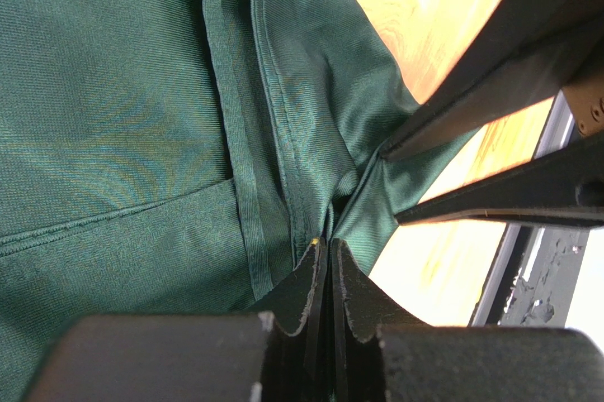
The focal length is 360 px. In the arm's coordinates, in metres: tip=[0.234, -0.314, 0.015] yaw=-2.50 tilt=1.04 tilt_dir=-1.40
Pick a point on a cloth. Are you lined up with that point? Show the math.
Cloth: at (182, 120)
Where the gripper would land if lowered vertically: (309, 247)
Offset right in the image ~ -0.054 m
Offset up in the image ~ 0.048 m
Image right, in the arm's axes = (cos(yaw), sin(yaw)) = (cos(-2.50), sin(-2.50)) = (-0.801, -0.598)
Image up, in the arm's axes = (-sin(yaw), cos(yaw)) = (0.598, -0.801)
Move = offset right * image right + offset up * image up = -0.054 * (-0.801, -0.598) + 0.048 * (0.598, -0.801) = (0.072, -0.006) m
Goal = tip + move = (0.234, -0.314) + (0.072, -0.006) = (0.306, -0.320) m
Distance to move = sqrt(0.072**2 + (-0.006)**2) = 0.072 m
Lined up (within 0.02 m)? 0.072 >= 0.02, so no
